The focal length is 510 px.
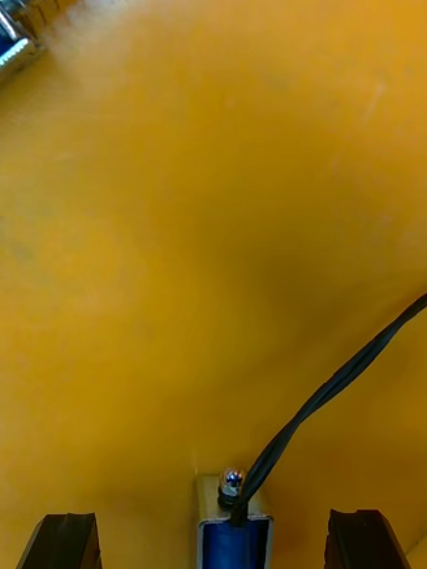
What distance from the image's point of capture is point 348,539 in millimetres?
90

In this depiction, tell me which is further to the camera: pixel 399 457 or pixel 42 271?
pixel 399 457

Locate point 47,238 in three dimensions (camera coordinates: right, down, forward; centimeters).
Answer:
(-3.1, -0.8, 9.5)

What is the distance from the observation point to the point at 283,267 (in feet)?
0.33

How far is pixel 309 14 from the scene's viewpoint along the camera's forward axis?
86 mm

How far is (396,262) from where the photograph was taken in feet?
0.34

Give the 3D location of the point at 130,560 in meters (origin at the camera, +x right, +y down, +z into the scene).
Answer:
(-0.020, 0.066, 0.122)

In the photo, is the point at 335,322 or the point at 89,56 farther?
the point at 335,322

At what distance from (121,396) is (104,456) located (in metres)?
0.02

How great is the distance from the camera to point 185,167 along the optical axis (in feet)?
0.30

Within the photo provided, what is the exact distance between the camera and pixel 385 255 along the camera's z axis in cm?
10.2

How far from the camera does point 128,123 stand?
3.53 inches

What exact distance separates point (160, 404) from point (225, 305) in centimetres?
2.6

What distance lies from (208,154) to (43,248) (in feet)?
0.12

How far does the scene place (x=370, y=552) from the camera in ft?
0.29

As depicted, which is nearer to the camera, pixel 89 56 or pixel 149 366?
pixel 89 56

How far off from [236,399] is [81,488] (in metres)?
0.04

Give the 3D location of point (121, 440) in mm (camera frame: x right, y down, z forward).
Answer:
(-20, 34, 111)

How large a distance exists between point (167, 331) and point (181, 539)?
0.06m

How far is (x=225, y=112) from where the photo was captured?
0.297 ft

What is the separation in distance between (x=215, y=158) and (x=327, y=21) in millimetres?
30
